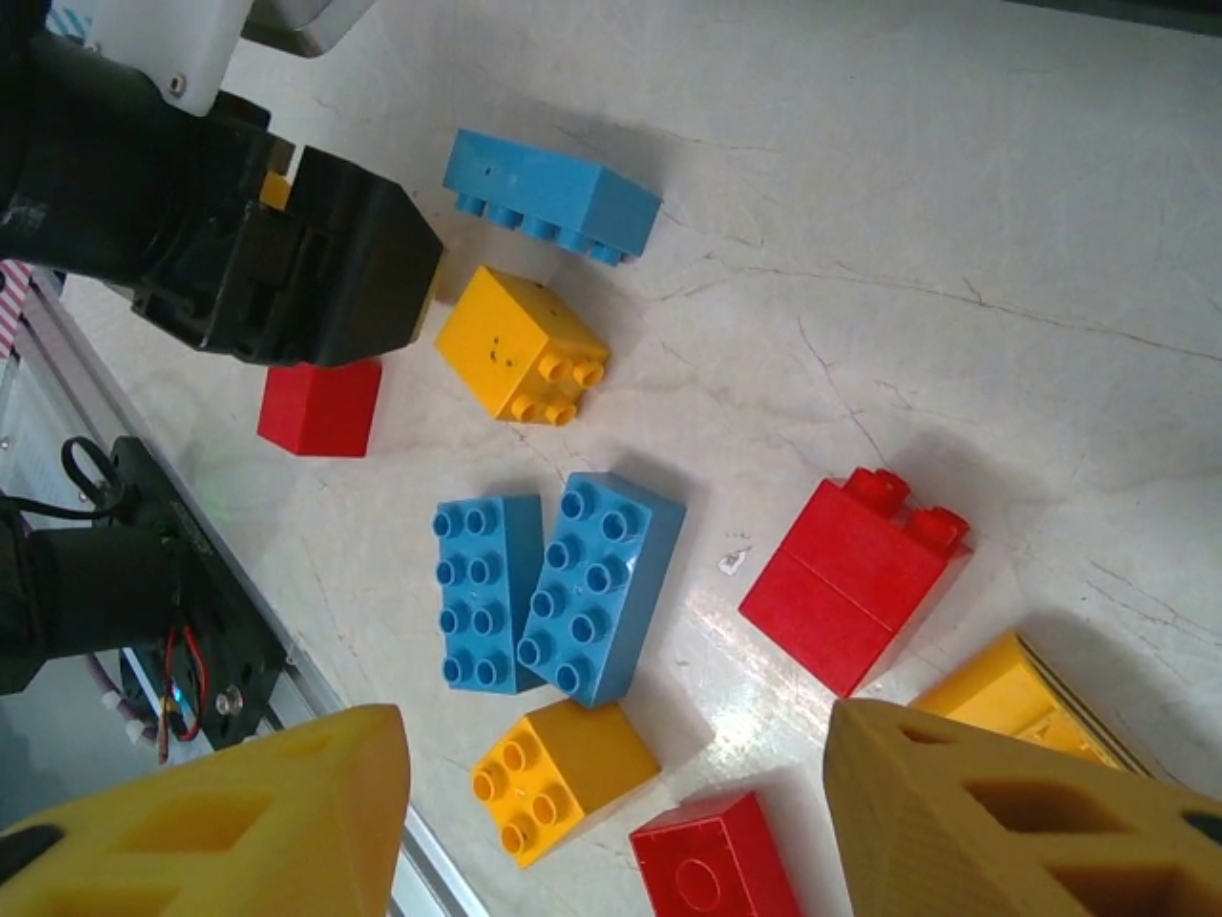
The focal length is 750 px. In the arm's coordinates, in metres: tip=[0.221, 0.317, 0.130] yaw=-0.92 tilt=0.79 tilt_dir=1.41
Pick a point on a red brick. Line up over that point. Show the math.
Red brick: pixel (854, 579)
Going straight down, the gripper lands at: (838, 645)
Gap right in the picture ~ 0.004 m
Gap up in the picture ~ 0.015 m
Picture right, in the arm's axes = (cos(yaw), sin(yaw)) = (cos(-0.92), sin(-0.92)) = (0.606, -0.796)
Picture up, in the arm's axes = (-sin(yaw), cos(yaw)) = (0.796, 0.606)
Move = gap right * picture right + gap up * picture up = 0.004 * (0.606, -0.796) + 0.015 * (0.796, 0.606) = (0.014, 0.006) m
Goal = tip + move = (0.221, 0.317) + (0.014, 0.006) = (0.235, 0.323) m
Distance to move = sqrt(0.014**2 + 0.006**2) = 0.015 m
Lined up before moving (within 0.02 m)? 0.015 < 0.02, so yes
